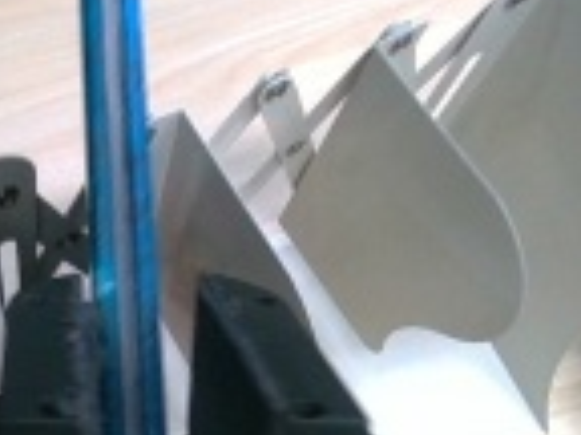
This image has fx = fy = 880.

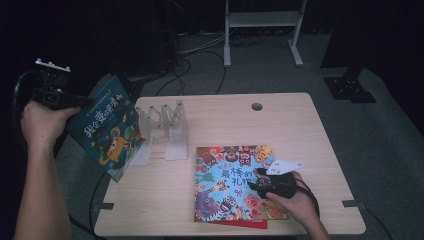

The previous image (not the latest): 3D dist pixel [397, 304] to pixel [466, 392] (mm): 86
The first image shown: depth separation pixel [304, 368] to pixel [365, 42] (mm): 438
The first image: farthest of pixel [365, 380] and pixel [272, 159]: pixel [365, 380]
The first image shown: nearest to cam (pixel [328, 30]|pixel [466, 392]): pixel [466, 392]
